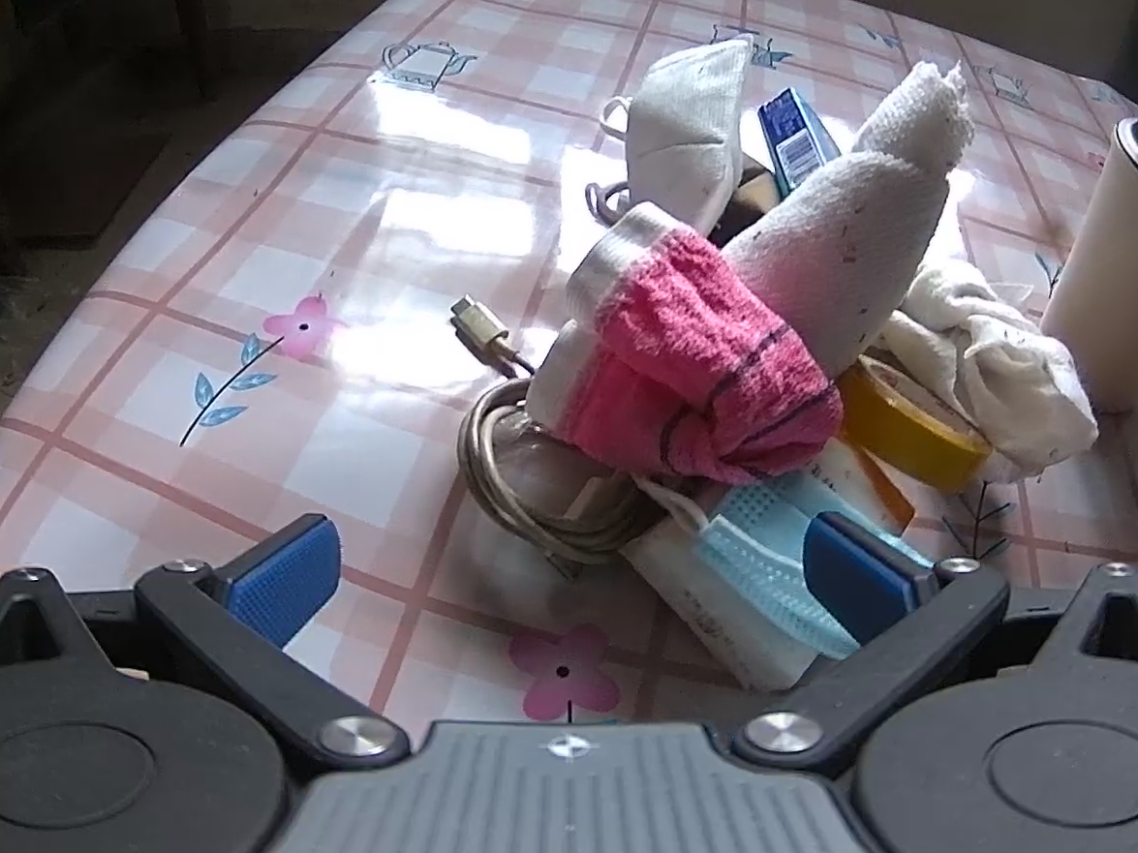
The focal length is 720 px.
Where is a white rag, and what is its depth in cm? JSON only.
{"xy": [972, 348], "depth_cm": 20.9}
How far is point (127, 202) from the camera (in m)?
0.925
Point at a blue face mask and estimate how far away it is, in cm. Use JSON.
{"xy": [752, 540], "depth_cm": 15.5}
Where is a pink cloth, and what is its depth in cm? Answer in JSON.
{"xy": [698, 382], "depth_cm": 16.8}
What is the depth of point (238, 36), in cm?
115.8
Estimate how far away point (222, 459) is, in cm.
19.9
